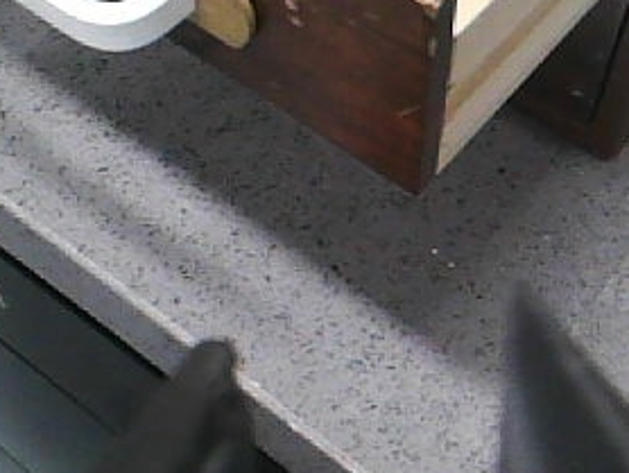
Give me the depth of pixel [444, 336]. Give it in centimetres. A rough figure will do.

The distance between the lens and pixel [444, 336] is 41 centimetres.

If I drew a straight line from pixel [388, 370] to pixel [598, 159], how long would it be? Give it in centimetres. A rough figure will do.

Pixel [598, 159] lies at a distance from pixel [388, 370] of about 13 centimetres.

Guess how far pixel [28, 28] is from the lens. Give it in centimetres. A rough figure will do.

Measured from the camera, pixel [28, 28] is 50 centimetres away.

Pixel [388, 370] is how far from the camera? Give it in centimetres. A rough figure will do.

The depth of pixel [388, 370] is 41 centimetres.

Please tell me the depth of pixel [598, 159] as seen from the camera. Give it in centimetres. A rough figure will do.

Pixel [598, 159] has a depth from the camera of 46 centimetres.

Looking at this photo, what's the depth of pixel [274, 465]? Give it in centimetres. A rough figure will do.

The depth at pixel [274, 465] is 48 centimetres.

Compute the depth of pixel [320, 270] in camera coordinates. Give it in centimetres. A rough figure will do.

As far as I can tell, pixel [320, 270] is 43 centimetres from the camera.

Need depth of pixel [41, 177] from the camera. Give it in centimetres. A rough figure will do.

The camera sees pixel [41, 177] at a depth of 45 centimetres.

